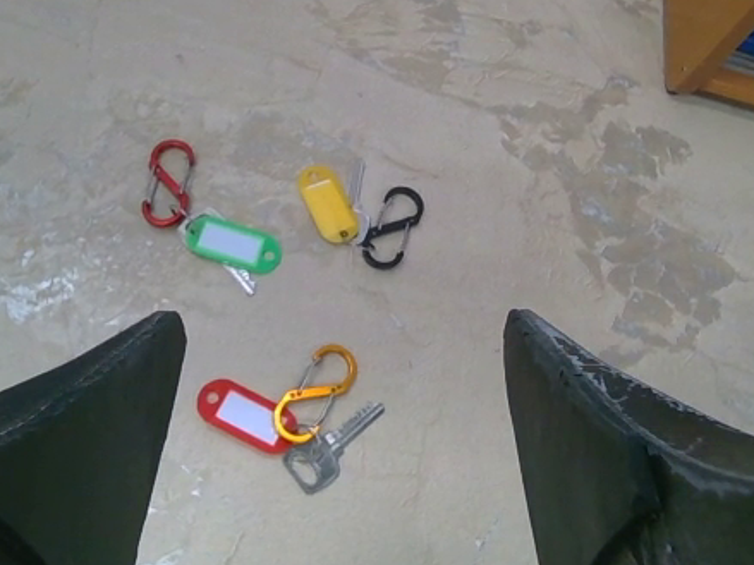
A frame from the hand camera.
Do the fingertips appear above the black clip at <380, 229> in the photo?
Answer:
No
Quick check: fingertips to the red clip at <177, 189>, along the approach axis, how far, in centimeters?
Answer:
Approx. 16.2 cm
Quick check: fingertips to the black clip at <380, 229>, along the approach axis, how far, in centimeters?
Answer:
Approx. 15.4 cm
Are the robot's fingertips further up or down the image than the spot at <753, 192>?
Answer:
Down
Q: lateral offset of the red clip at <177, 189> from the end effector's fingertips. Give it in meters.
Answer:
0.095 m left
